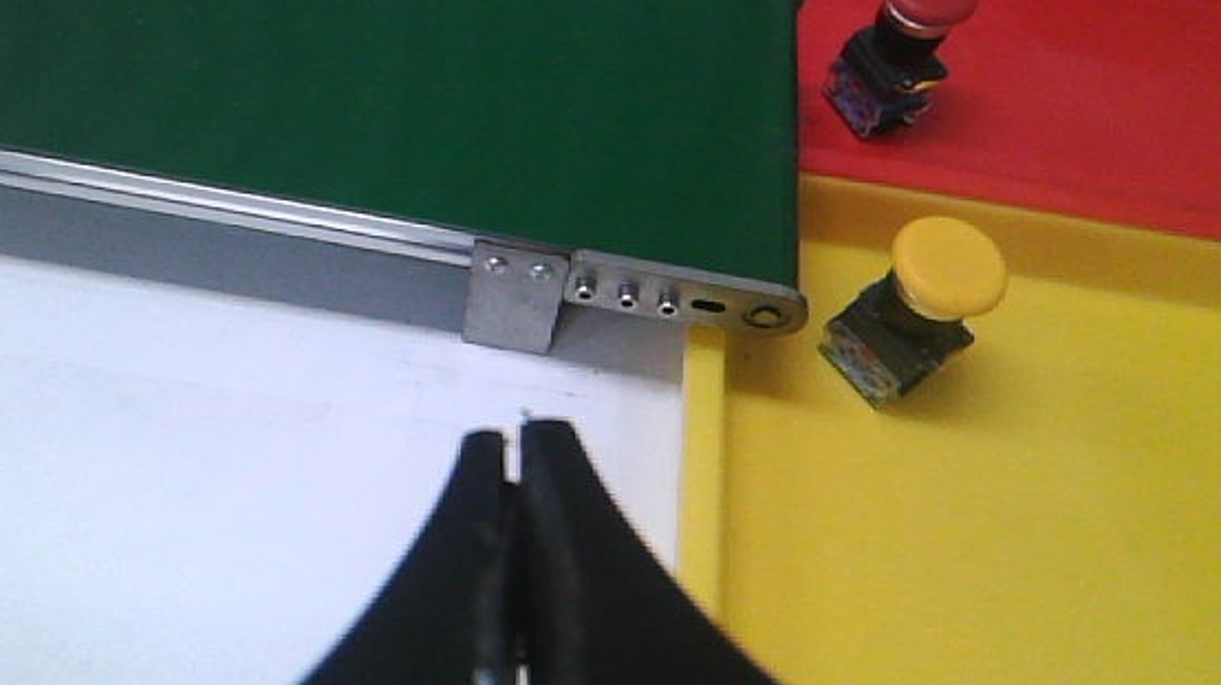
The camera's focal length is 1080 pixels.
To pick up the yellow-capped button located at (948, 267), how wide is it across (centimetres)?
About 3.6 centimetres, judging by the image.
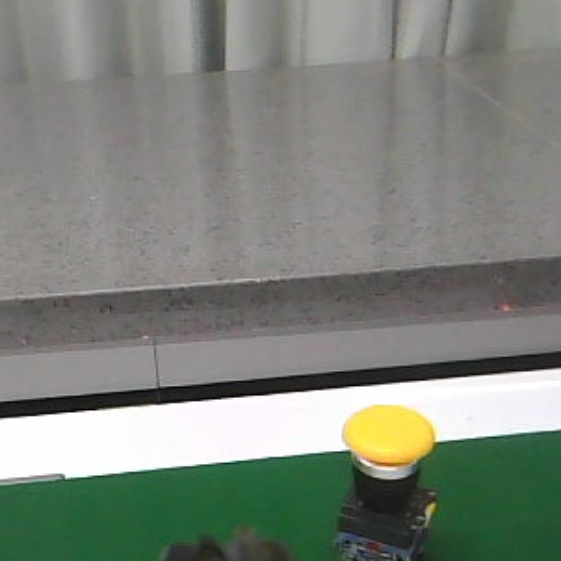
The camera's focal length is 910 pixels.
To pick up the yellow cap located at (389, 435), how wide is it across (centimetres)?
About 3.7 centimetres, judging by the image.
